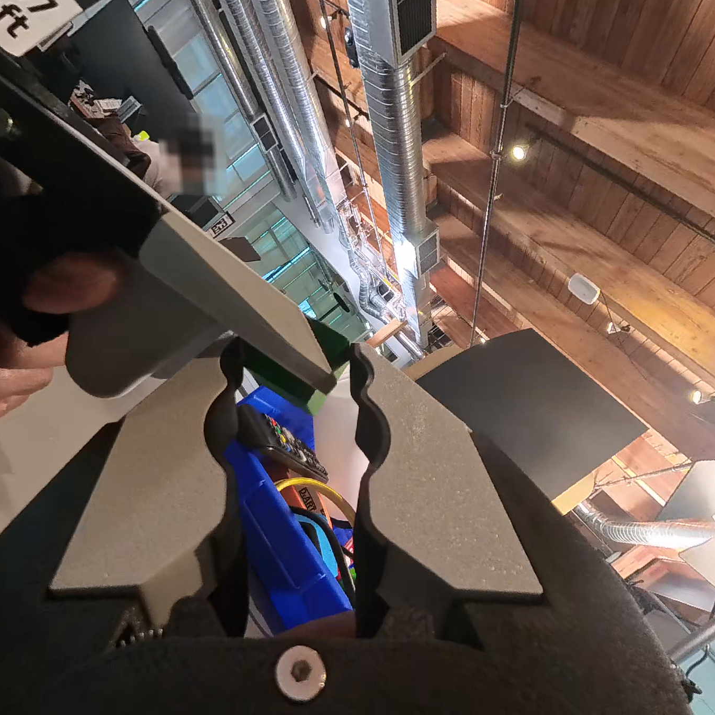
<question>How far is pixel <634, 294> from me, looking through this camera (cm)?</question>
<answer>358.3</answer>
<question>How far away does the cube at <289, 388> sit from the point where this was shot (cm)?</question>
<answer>12.7</answer>
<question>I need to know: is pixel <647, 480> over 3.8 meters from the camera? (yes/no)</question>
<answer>yes</answer>
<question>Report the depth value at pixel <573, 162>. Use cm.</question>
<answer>355.4</answer>
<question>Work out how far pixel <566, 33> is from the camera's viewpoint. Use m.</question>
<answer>2.915</answer>
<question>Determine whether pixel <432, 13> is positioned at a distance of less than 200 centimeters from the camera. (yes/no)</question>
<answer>no</answer>
